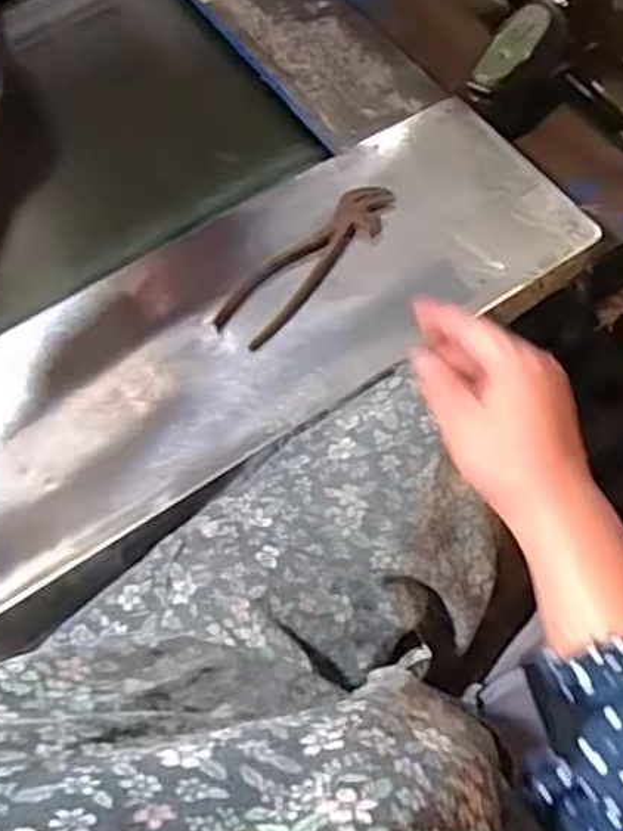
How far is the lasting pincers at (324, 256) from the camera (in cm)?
74.9
